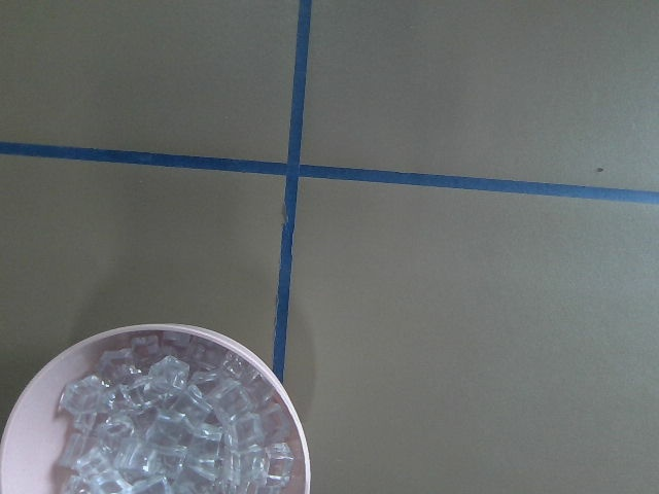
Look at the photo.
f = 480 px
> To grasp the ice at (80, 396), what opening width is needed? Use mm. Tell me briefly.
roughly 23 millimeters
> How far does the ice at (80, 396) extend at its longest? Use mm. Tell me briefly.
About 33 millimeters, I think.
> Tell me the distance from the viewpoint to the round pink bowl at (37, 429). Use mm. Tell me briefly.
Roughly 332 millimeters from the viewpoint.
